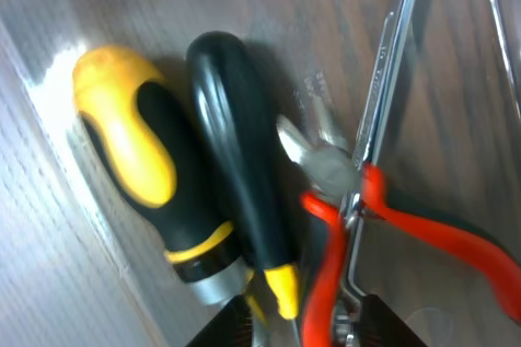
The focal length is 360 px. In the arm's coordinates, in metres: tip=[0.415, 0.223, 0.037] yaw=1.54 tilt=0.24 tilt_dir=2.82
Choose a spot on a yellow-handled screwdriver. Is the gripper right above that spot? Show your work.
Yellow-handled screwdriver: at (130, 112)
Going straight down, the gripper lands at: (298, 280)
Gap right in the image ≈ -0.047 m
Gap up in the image ≈ 0.055 m
Image right, in the arm's axes = (cos(yaw), sin(yaw)) = (cos(1.54), sin(1.54)) = (0.031, 1.000)
Image up, in the arm's axes = (-sin(yaw), cos(yaw)) = (-1.000, 0.031)
Move = gap right * image right + gap up * image up = -0.047 * (0.031, 1.000) + 0.055 * (-1.000, 0.031) = (-0.056, -0.045) m
Target = tip + move = (0.415, 0.223) + (-0.056, -0.045) = (0.359, 0.178) m
Length of the move = sqrt((-0.056)^2 + (-0.045)^2) = 0.072 m
Lined up (within 0.02 m)? 0.072 >= 0.02, so no
